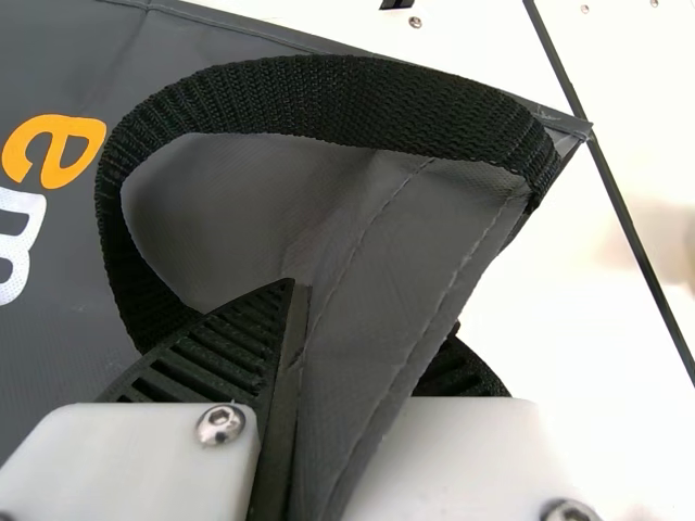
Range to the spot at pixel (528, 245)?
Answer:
42.3 cm
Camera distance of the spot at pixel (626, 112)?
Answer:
51.0 cm
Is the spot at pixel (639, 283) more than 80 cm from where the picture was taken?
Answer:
no
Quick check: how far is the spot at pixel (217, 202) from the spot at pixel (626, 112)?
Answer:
51.6 cm
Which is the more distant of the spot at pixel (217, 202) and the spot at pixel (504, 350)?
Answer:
the spot at pixel (504, 350)
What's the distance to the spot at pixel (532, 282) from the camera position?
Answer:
41.6 cm
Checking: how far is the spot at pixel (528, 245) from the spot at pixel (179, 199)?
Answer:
33.5 cm
